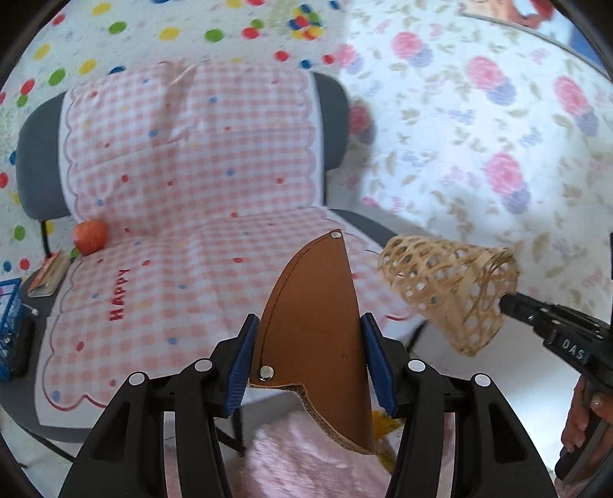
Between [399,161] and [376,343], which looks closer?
[376,343]

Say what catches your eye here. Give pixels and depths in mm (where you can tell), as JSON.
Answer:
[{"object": "chair cover", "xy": [184, 245], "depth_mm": 362}, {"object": "covered chair", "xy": [199, 199], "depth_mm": 444}, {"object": "blue crate", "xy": [9, 326]}]

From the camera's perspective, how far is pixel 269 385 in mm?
85

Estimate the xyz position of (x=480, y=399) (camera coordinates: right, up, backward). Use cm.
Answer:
(5.5, -4.4, -5.0)

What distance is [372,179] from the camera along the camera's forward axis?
725mm

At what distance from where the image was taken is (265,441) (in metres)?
0.189

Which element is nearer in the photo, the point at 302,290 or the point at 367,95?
the point at 302,290

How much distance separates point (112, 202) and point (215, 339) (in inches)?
14.33

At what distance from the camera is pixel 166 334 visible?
0.691ft

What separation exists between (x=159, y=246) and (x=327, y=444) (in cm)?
37.6

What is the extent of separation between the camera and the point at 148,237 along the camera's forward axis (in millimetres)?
396

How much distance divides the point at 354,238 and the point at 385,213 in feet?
1.130

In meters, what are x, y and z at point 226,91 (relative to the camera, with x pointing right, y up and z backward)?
(-0.164, 0.339, -0.363)

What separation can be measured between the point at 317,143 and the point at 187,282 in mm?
412

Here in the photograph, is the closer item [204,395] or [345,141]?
[204,395]

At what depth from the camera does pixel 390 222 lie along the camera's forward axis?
0.723m

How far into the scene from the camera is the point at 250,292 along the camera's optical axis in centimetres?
29.1

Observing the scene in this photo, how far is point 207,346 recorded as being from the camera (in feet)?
0.715
